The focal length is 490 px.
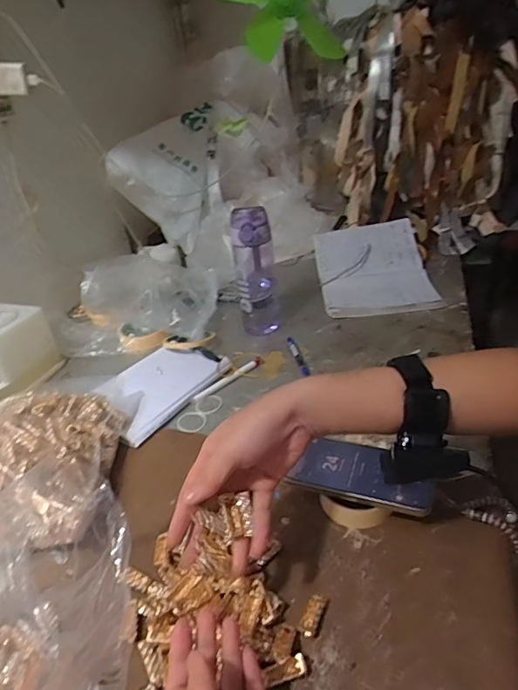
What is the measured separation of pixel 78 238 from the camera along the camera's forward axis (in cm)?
108.6

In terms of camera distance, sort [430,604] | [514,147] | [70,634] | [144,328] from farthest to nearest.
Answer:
1. [514,147]
2. [144,328]
3. [430,604]
4. [70,634]

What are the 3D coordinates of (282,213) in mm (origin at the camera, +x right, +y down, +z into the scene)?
(57, -323, 1203)

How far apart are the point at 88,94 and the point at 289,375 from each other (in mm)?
1028

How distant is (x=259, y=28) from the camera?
1011mm

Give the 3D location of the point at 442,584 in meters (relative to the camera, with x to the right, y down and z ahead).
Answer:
(0.168, 0.219, 0.450)

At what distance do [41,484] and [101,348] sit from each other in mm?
363

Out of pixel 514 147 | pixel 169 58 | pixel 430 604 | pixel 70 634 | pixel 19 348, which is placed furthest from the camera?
pixel 169 58

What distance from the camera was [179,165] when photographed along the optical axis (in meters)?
1.14

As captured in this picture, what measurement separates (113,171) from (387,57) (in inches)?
24.96

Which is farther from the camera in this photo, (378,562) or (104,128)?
(104,128)

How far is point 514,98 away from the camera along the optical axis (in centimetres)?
101.7

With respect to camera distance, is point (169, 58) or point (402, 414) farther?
point (169, 58)

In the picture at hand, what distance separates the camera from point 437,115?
101.8 cm

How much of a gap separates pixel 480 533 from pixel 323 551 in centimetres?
15.5

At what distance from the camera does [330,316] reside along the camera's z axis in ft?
2.92

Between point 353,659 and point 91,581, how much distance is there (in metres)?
0.23

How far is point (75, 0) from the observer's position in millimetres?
1038

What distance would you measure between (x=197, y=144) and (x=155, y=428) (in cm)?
78.8

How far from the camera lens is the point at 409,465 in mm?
423

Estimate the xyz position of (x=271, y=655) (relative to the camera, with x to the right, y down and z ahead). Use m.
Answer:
(0.010, 0.251, 0.396)

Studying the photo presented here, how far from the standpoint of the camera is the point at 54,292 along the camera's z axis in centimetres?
96.4

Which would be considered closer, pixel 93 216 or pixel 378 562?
pixel 378 562
